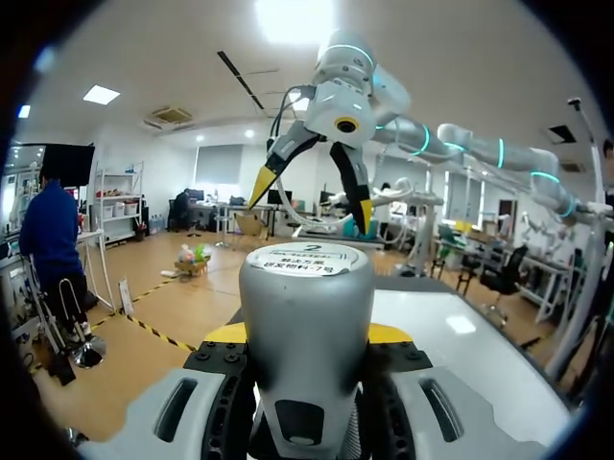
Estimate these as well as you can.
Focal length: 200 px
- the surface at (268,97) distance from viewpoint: 2.6 m
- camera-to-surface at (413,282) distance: 0.7 m
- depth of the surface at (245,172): 4.8 m
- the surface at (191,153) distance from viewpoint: 4.7 m
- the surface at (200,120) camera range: 3.3 m
